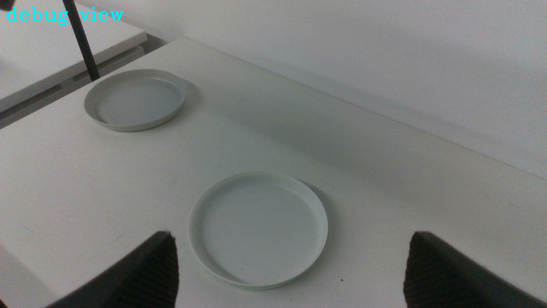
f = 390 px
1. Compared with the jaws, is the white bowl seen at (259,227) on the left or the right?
left
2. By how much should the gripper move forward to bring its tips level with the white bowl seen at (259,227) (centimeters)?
36.0 centimetres
